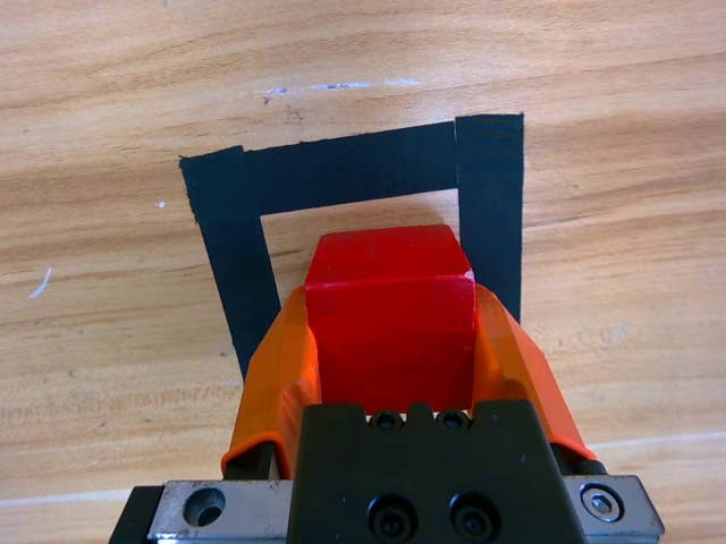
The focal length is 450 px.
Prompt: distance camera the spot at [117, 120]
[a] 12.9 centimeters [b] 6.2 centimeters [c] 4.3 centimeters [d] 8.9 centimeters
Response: [a]

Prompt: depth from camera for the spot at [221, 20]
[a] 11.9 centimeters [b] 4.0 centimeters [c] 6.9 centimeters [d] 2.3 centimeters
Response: [a]

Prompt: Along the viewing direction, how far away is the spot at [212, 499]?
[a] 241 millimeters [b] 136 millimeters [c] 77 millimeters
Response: [c]

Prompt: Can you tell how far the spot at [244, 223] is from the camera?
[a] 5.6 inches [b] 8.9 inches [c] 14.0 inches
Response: [a]

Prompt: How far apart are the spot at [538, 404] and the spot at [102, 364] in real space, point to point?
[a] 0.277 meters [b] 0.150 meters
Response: [b]

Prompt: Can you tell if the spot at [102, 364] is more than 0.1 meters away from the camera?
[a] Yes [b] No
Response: [a]

